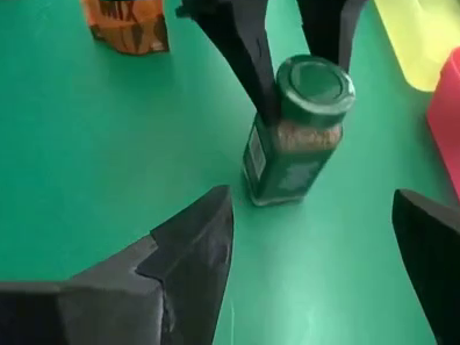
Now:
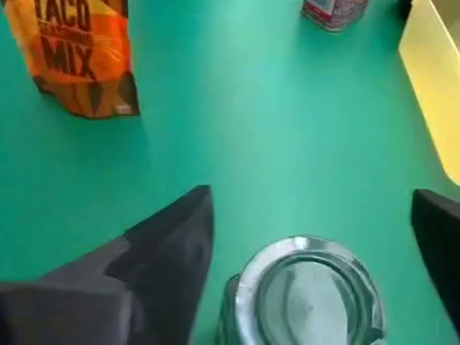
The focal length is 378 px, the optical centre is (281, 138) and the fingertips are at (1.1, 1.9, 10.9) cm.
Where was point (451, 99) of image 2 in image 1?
[406, 23]
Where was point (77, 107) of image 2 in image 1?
[124, 47]
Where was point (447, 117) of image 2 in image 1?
[405, 38]
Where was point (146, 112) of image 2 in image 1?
[174, 49]
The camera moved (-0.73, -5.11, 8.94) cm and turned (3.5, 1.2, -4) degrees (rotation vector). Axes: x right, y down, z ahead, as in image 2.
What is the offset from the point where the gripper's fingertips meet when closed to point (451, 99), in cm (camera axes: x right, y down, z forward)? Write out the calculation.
Match in image 1: (406, 23)
Lens distortion: small
Corrected for the turn = (406, 23) rotated by (-3.5, -1.2, 4) degrees = (402, 57)
Disparity in x = 402 - 451 = -49 px
Pixels from centre = 402 - 281 = 121 px
Depth = (focal length * move right - pixels from centre * move ahead) / disparity = (378 * (-0.73) - 121 * 8.94) / (-49) = (-275.94 - 1081.74) / (-49) = -1357.68 / (-49) = 27.7 cm
Right of the camera = (x - centre x) * depth / focal length = (451 - 281) * 27.7 / 378 = 12.5 cm
Down from the camera = (y - centre y) * depth / focal length = (99 - 138) * 27.7 / 378 = -2.9 cm
Offset = (right, down, depth) - fingertips = (12.5, -2.9, 27.7) - (1.1, 1.9, 10.9) = (11.4, -4.8, 16.8) cm
Between the fingers? no
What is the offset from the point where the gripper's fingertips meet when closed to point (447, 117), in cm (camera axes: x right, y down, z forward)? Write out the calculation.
Match in image 1: (405, 38)
Lens distortion: small
Corrected for the turn = (405, 38) rotated by (-3.5, -1.2, 4) degrees = (400, 71)
Disparity in x = 400 - 447 = -47 px
Pixels from centre = 400 - 281 = 119 px
Depth = (focal length * move right - pixels from centre * move ahead) / disparity = (378 * (-0.73) - 119 * 8.94) / (-47) = (-275.94 - 1063.86) / (-47) = -1339.8 / (-47) = 28.5 cm
Right of the camera = (x - centre x) * depth / focal length = (447 - 281) * 28.5 / 378 = 12.5 cm
Down from the camera = (y - centre y) * depth / focal length = (117 - 138) * 28.5 / 378 = -1.6 cm
Offset = (right, down, depth) - fingertips = (12.5, -1.6, 28.5) - (1.1, 1.9, 10.9) = (11.4, -3.5, 17.6) cm
Between the fingers? no
